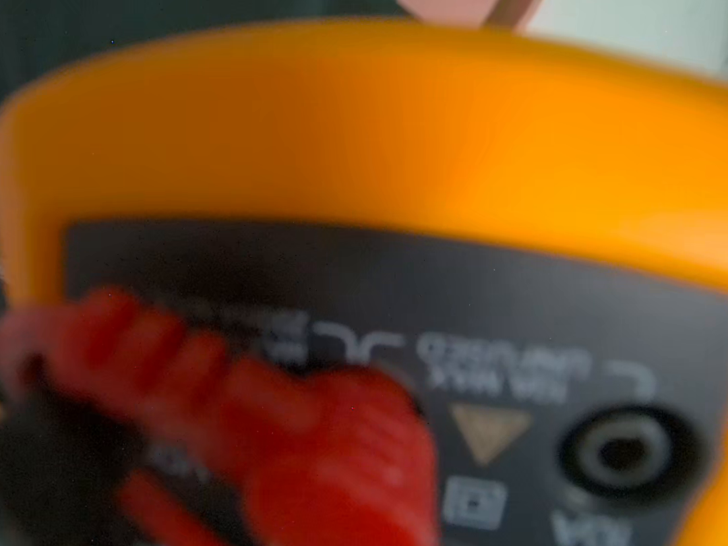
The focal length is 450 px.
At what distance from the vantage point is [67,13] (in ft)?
0.52

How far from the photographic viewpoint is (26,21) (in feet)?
0.53

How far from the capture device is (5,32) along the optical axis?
0.16m

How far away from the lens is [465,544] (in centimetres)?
5.2

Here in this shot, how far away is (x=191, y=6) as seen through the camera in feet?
0.51

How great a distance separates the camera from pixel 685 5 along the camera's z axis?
15.0 centimetres

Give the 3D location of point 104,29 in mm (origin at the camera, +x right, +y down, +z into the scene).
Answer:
(-90, -78, 159)

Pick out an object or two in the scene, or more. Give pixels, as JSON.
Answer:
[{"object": "round socket", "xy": [624, 450]}, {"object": "yellow-cased multimeter", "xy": [412, 150]}]

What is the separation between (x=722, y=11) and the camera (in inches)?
5.85

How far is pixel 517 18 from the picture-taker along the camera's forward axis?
149 mm
